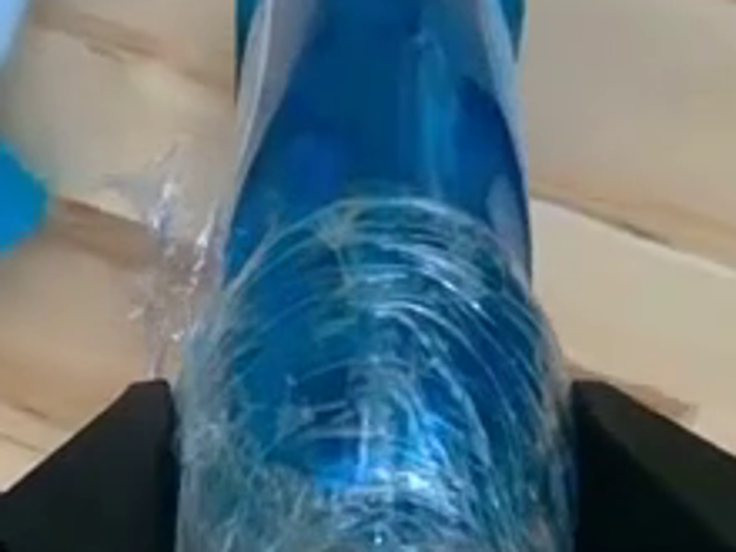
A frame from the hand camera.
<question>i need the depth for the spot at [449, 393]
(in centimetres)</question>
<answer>8.7 cm</answer>
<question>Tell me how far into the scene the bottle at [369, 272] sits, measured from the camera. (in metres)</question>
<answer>0.093 m</answer>
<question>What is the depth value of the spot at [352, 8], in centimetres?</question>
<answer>13.5 cm</answer>
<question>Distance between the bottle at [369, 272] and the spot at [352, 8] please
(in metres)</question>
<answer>0.054 m</answer>
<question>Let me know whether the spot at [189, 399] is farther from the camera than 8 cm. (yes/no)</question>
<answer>yes</answer>
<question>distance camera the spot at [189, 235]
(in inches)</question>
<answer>9.8 in</answer>
